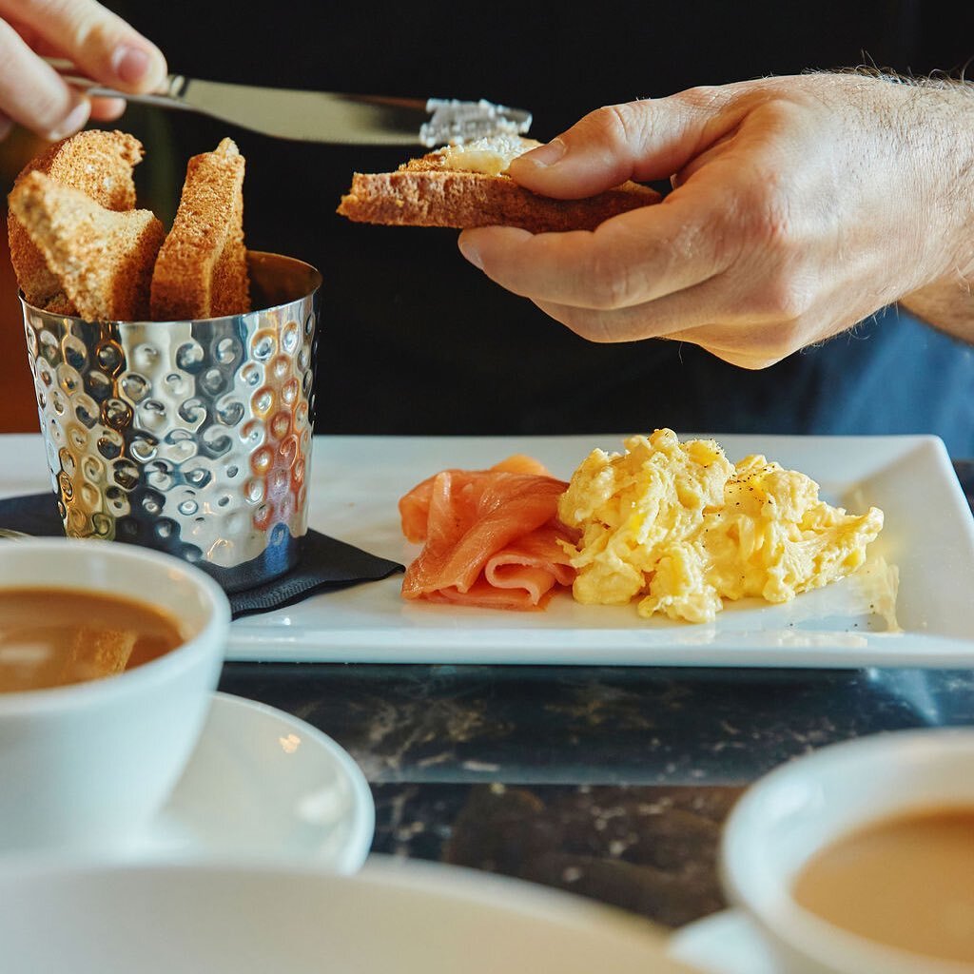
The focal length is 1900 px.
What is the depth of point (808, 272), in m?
0.57
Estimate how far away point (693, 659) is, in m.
0.54
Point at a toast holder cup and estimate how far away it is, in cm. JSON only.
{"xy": [187, 427], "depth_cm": 58.3}
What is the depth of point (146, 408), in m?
0.58
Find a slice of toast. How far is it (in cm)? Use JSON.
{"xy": [477, 194], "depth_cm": 57.7}
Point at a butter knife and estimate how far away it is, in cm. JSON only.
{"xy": [321, 112], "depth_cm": 58.2}
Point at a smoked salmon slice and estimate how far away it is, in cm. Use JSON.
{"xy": [487, 536], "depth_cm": 61.1}
